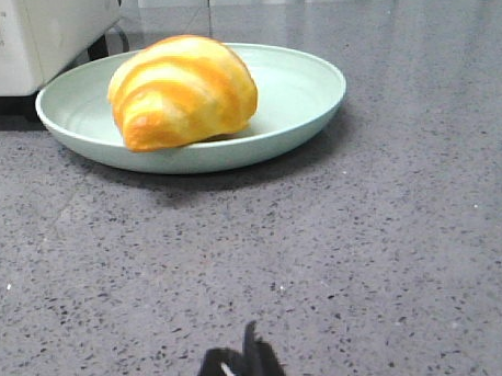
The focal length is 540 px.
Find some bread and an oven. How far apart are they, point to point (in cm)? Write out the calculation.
Bread: at (181, 91), depth ≈ 26.3 cm
Oven: at (4, 35), depth ≈ 32.8 cm
Difference across the image ≈ 12.3 cm
Depth difference = 32.8 - 26.3 = 6.5 cm
Distance = sqrt(difference across the image^2 + depth difference^2) = sqrt(12.3^2 + 6.5^2) = 13.9 cm
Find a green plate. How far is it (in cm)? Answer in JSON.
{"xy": [305, 94], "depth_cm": 37.9}
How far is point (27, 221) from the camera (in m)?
0.272
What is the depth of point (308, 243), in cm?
24.5
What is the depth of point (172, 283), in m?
0.226
